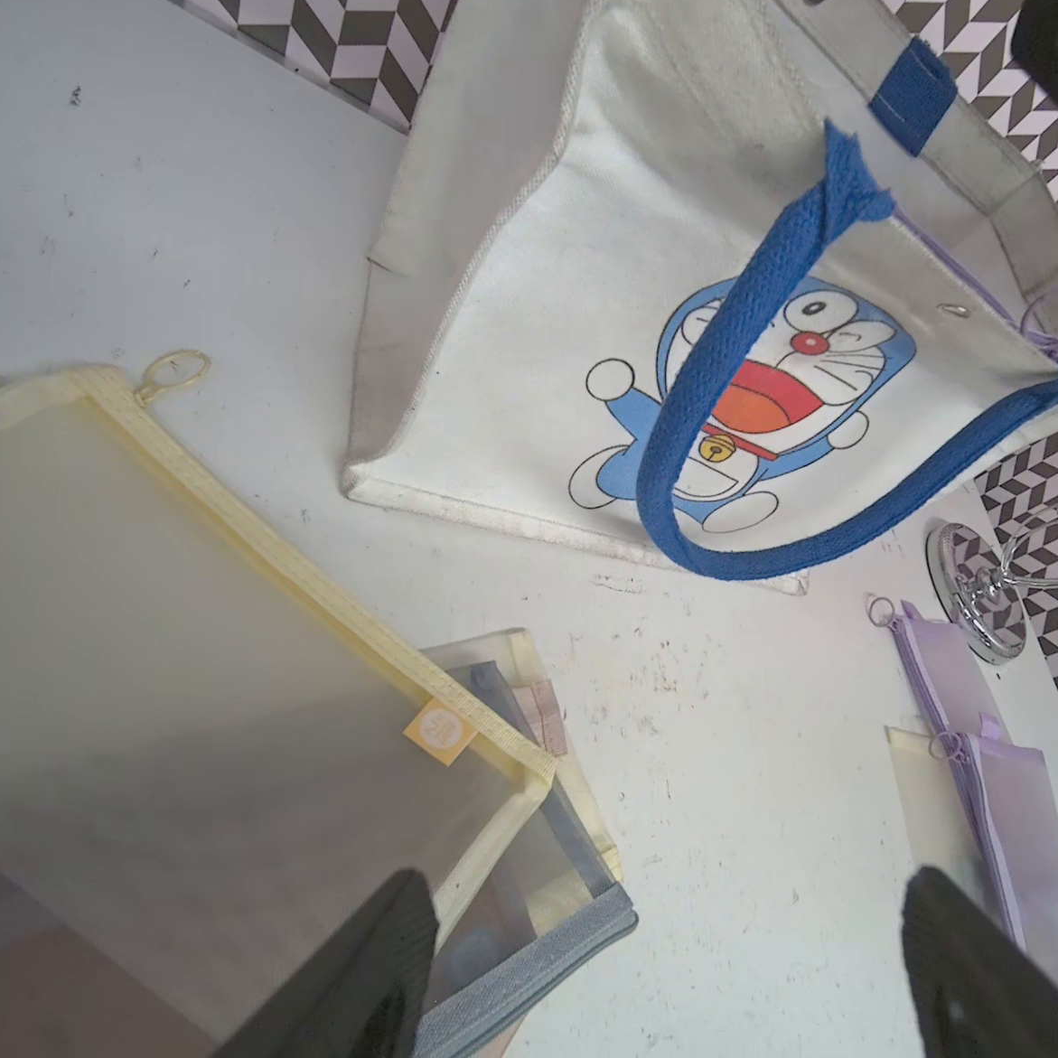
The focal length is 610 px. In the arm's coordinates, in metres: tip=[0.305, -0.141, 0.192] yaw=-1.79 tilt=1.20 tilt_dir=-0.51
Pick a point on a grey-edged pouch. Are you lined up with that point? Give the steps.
Grey-edged pouch: pixel (538, 950)
Going straight down, the gripper lands at: (316, 953)
Gap right in the picture ~ 0.066 m
Gap up in the picture ~ 0.001 m
Picture right, in the arm's axes = (cos(yaw), sin(yaw)) = (cos(-1.79), sin(-1.79)) = (-0.217, -0.976)
Picture up, in the arm's axes = (-sin(yaw), cos(yaw)) = (0.976, -0.217)
Move = gap right * picture right + gap up * picture up = 0.066 * (-0.217, -0.976) + 0.001 * (0.976, -0.217) = (-0.013, -0.065) m
Goal = tip + move = (0.305, -0.141) + (-0.013, -0.065) = (0.292, -0.206) m
Length of the move = sqrt((-0.013)**2 + (-0.065)**2) = 0.066 m
Lined up (within 0.02 m)? 0.066 >= 0.02, so no
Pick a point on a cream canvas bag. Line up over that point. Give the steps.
Cream canvas bag: pixel (566, 302)
Going straight down, the gripper lands at: (316, 953)
Gap right in the picture ~ 0.003 m
Gap up in the picture ~ 0.192 m
Picture right, in the arm's axes = (cos(yaw), sin(yaw)) = (cos(-1.79), sin(-1.79)) = (-0.217, -0.976)
Picture up, in the arm's axes = (-sin(yaw), cos(yaw)) = (0.976, -0.217)
Move = gap right * picture right + gap up * picture up = 0.003 * (-0.217, -0.976) + 0.192 * (0.976, -0.217) = (0.187, -0.045) m
Goal = tip + move = (0.305, -0.141) + (0.187, -0.045) = (0.492, -0.186) m
Length of the move = sqrt(0.187**2 + (-0.045)**2) = 0.192 m
Lined up to begin with (within 0.02 m)? 0.192 >= 0.02, so no
